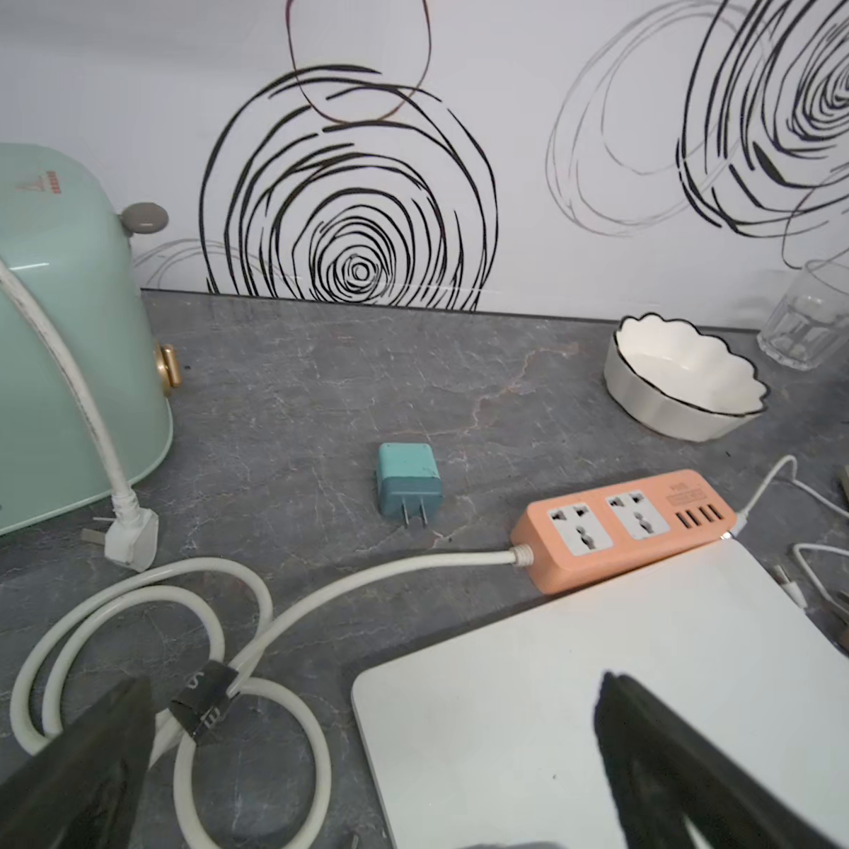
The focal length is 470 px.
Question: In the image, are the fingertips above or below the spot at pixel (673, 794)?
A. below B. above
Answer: B

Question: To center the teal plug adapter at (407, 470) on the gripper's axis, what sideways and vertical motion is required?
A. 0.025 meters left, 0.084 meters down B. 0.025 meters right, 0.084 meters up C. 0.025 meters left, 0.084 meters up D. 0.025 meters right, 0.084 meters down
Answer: D

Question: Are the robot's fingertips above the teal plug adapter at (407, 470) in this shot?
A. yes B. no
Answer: B

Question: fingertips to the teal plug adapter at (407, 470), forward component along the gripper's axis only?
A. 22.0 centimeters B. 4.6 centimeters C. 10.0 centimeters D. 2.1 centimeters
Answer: A

